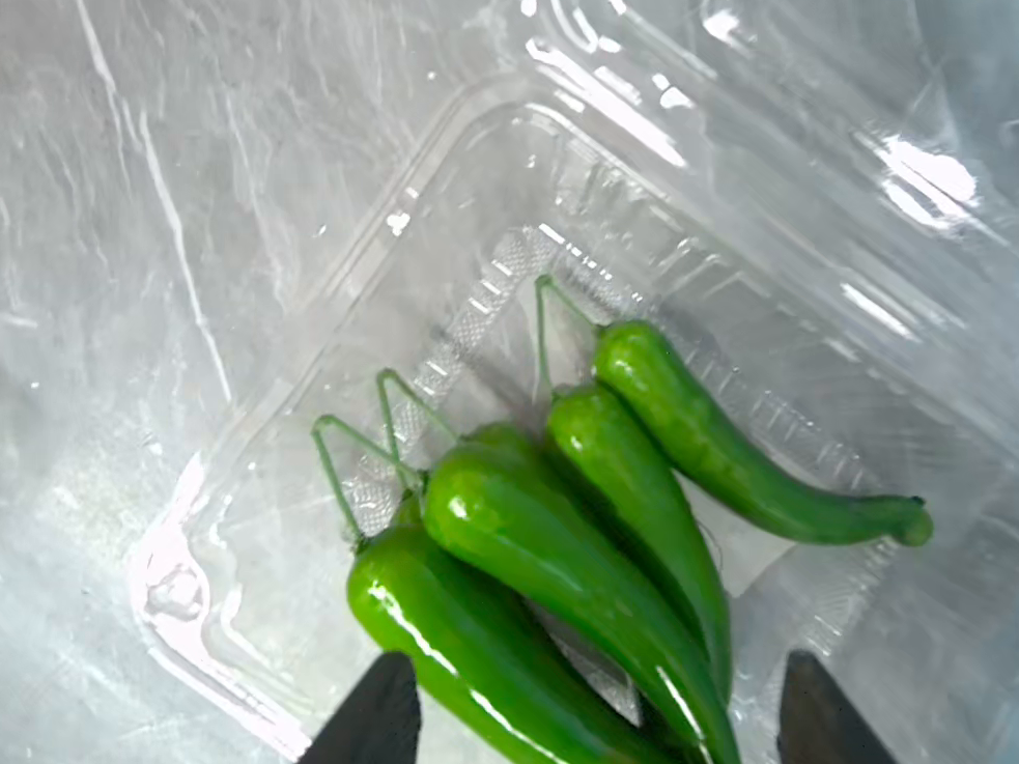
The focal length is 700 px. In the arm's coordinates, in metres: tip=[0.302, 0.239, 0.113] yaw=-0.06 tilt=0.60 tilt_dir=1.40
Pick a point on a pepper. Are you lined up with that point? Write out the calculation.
Pepper: pixel (598, 434)
Going straight down, the gripper lands at: (578, 573)
Offset right in the picture: about 0.005 m
Offset up in the picture: about 0.028 m
Picture right, in the arm's axes = (cos(yaw), sin(yaw)) = (cos(-0.06), sin(-0.06)) = (0.998, -0.060)
Picture up, in the arm's axes = (-sin(yaw), cos(yaw)) = (0.060, 0.998)
Move = offset right * picture right + offset up * picture up = 0.005 * (0.998, -0.060) + 0.028 * (0.060, 0.998) = (0.007, 0.028) m
Target = tip + move = (0.302, 0.239) + (0.007, 0.028) = (0.309, 0.267) m
Distance to move = sqrt(0.007^2 + 0.028^2) = 0.029 m
Lined up (within 0.02 m)? 0.029 >= 0.02, so no
